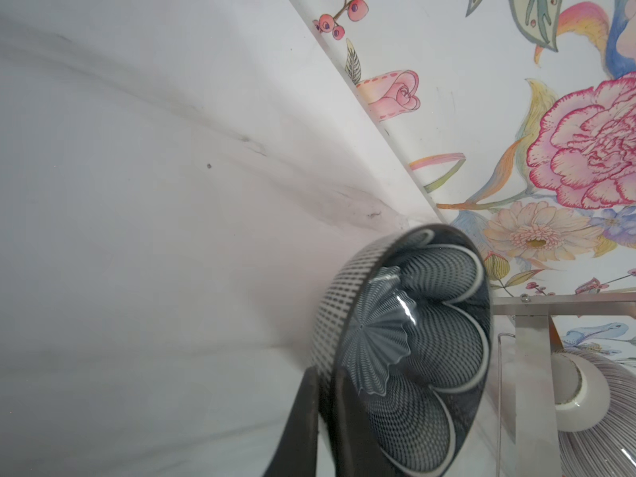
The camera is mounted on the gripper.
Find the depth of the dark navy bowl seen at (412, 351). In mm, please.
159

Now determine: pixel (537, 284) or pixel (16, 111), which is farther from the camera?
pixel (537, 284)

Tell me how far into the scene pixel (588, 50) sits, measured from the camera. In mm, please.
201

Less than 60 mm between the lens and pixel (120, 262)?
Nope

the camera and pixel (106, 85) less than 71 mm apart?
Nope

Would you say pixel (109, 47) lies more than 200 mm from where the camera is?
Nope

